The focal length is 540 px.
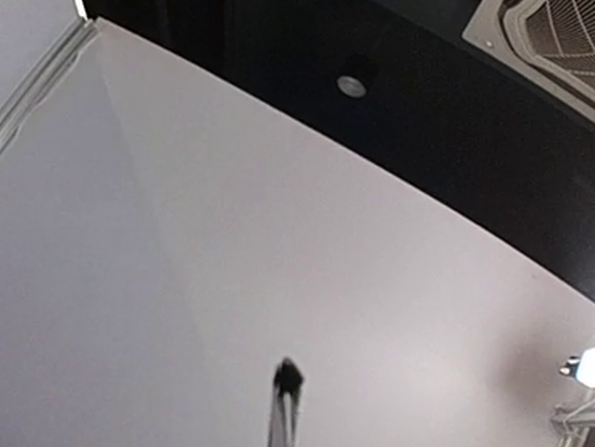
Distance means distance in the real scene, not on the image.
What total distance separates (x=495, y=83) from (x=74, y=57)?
1967mm

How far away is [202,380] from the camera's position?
72.2cm

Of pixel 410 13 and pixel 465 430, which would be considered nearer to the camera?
pixel 465 430

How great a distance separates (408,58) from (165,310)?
6.954 ft

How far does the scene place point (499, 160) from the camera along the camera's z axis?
2.71 metres

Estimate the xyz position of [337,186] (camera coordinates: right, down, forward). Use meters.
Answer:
(0.063, -0.058, 0.843)

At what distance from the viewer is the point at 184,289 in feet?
2.50

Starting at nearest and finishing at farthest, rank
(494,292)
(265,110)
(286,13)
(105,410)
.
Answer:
(105,410) → (494,292) → (265,110) → (286,13)

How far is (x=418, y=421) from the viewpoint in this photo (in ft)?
2.42

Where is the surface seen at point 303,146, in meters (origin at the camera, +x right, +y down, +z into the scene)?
(0.010, -0.123, 0.860)

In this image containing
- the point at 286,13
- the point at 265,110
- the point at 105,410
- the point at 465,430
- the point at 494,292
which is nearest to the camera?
the point at 105,410

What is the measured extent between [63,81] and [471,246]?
731 millimetres

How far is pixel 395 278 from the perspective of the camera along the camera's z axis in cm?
80.5

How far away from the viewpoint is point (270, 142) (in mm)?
855

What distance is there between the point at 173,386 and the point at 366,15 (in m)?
2.16

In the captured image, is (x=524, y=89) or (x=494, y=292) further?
(x=524, y=89)

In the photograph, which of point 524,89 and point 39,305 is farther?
point 524,89

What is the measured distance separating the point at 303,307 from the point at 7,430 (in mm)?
471

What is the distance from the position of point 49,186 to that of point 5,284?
16.7 centimetres

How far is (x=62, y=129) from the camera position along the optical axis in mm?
822

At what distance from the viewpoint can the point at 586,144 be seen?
2.26 meters

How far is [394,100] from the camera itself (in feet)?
9.30

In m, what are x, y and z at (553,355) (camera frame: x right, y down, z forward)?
(0.417, 0.206, 0.794)
